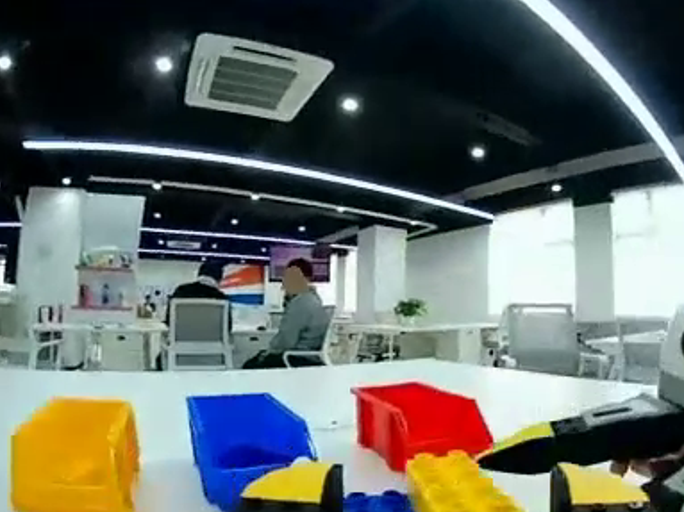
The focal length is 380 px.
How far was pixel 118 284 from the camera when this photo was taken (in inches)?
134.06

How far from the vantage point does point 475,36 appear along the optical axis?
2194mm

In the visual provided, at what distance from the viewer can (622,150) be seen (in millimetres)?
3262

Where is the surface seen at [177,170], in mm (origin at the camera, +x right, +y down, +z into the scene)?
(-2166, -1119, 4474)

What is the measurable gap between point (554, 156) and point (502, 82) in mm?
1615

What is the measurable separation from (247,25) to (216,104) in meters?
0.71

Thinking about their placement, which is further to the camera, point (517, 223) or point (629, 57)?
point (517, 223)

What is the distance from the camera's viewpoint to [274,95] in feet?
8.54

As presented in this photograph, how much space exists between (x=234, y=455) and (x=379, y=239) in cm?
544.8

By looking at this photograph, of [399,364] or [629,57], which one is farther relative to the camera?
[629,57]

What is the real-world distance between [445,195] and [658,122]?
10.682 feet

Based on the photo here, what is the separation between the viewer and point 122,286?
134.57 inches

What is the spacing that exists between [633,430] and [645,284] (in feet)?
15.61

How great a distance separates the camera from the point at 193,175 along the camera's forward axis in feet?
15.30

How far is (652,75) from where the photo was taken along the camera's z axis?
6.442ft

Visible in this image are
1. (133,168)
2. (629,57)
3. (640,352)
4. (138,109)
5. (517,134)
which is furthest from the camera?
(133,168)

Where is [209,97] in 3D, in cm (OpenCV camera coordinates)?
(-105.4, -119.4, 256.5)

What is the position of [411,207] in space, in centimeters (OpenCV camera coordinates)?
(102.1, -72.3, 553.9)

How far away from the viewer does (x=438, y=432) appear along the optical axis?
460 mm

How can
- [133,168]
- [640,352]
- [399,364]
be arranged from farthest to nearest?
[133,168] → [640,352] → [399,364]

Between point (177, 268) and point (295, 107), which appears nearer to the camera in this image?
point (295, 107)

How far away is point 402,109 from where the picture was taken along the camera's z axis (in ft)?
10.71

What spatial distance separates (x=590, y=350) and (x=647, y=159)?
105.38 inches
